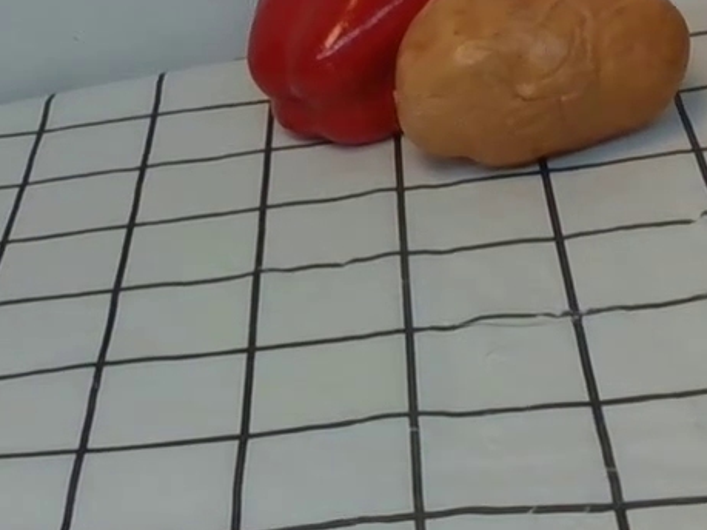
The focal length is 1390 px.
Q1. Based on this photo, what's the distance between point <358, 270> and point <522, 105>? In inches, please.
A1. ~2.8 inches

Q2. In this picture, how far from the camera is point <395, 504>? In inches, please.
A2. Close to 13.7 inches.

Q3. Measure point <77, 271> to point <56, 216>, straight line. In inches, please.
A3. Close to 1.5 inches.

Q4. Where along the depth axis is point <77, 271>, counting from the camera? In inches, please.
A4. Approximately 17.9 inches.

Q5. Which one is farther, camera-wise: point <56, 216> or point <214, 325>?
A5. I think point <56, 216>.

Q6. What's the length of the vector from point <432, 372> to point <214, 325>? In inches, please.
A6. Straight line: 2.8 inches.

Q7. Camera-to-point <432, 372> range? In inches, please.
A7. The camera is 15.3 inches from point <432, 372>.

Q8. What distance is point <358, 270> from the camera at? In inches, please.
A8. Its depth is about 17.0 inches.

